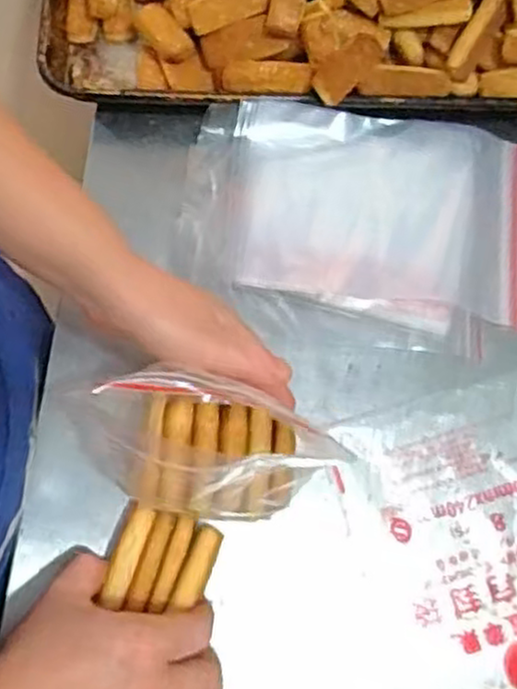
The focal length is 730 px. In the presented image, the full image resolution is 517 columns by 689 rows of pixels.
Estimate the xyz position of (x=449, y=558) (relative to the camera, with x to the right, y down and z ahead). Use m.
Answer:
(0.126, 0.139, 0.559)

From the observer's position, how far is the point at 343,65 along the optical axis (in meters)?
0.558

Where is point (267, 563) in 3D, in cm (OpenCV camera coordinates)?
(0.2, 14.4, 54.8)

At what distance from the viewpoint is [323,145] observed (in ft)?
1.934

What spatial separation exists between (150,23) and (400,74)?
0.215 m

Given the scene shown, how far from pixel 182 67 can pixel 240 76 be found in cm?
5.6

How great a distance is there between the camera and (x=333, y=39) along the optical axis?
0.562 metres

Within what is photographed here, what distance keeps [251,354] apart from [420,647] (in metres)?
0.242

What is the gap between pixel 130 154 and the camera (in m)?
0.620

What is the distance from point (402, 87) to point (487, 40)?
0.084 m

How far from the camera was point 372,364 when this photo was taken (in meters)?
0.573

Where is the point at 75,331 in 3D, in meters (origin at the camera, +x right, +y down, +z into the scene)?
(-0.144, -0.013, 0.560)

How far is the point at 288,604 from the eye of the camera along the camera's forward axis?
1.791ft

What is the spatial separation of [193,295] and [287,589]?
9.08 inches

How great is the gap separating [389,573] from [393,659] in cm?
5.1

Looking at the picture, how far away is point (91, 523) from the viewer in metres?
0.538

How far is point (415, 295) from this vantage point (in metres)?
0.562

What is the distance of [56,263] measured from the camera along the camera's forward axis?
1.317 ft
